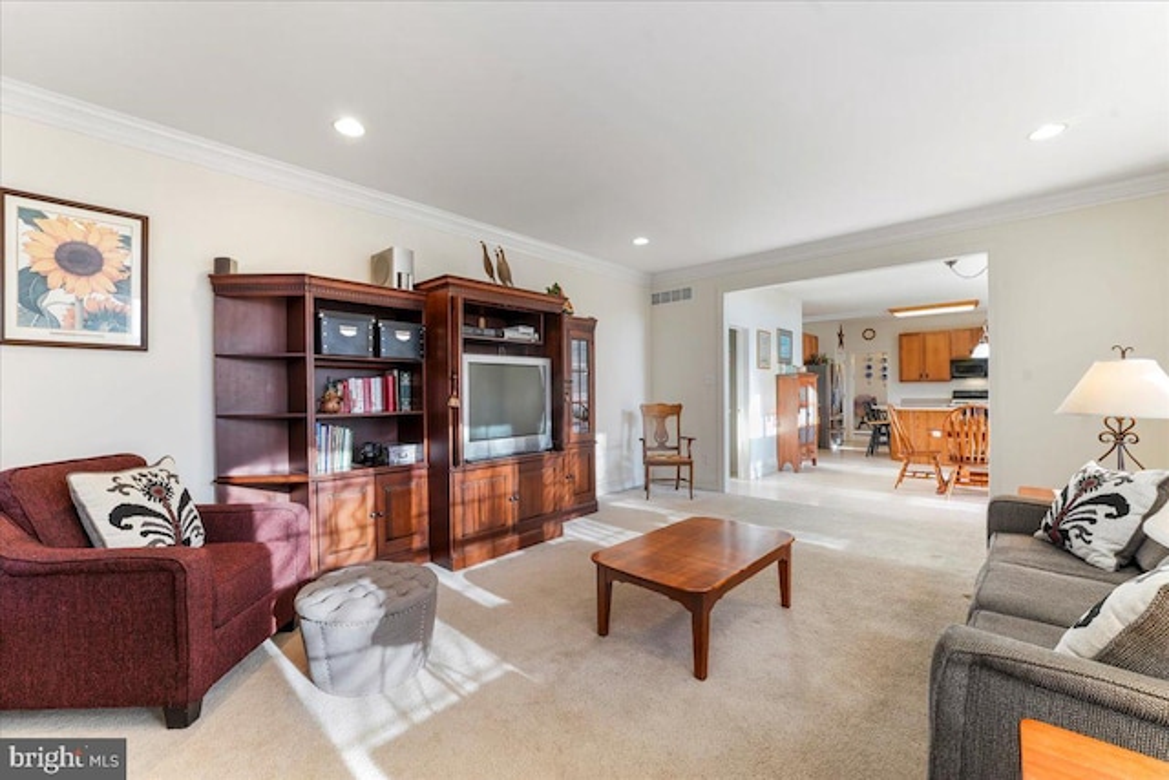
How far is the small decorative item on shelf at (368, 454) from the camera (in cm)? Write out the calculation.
Endpoints: (353, 453), (388, 453)
True size: about 23.6 cm
Size in the image = 388 - 353 = 35 px
Focal length: about 490 px
Depth = focal length * true size / size in the image = 490 * 23.6 / 35 = 330.4 cm
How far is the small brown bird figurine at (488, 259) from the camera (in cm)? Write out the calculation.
Endpoints: (481, 240), (492, 281)
True size: about 34.6 cm
Size in the image = sqrt((492 - 481)^2 + (281 - 240)^2) = 42 px
Depth = focal length * true size / size in the image = 490 * 34.6 / 42 = 403.7 cm
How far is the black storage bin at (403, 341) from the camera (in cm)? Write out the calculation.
Endpoints: (376, 339), (423, 339)
True size: about 32.0 cm
Size in the image = 423 - 376 = 47 px
Depth = focal length * true size / size in the image = 490 * 32.0 / 47 = 333.6 cm
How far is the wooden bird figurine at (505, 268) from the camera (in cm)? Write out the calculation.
Endpoints: (498, 245), (507, 286)
True size: about 33.9 cm
Size in the image = sqrt((507 - 498)^2 + (286 - 245)^2) = 42 px
Depth = focal length * true size / size in the image = 490 * 33.9 / 42 = 395.5 cm
